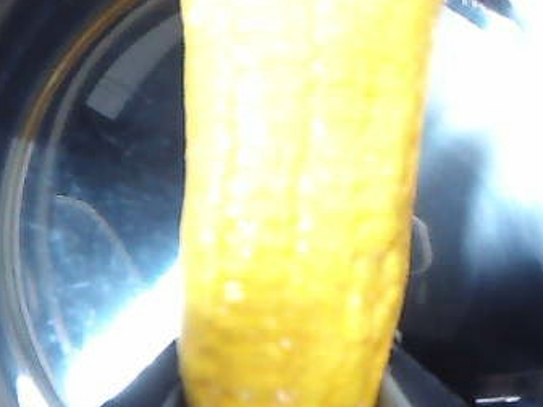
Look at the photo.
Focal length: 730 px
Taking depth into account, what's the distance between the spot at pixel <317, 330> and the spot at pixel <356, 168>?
2.4 cm.
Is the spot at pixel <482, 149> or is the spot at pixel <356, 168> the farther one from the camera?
The spot at pixel <482, 149>.
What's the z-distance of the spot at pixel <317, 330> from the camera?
10.6 cm.
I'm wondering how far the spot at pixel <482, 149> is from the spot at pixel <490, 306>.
3.6 cm.
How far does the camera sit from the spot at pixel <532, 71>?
16.5 cm.
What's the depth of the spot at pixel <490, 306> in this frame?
16.7 cm.
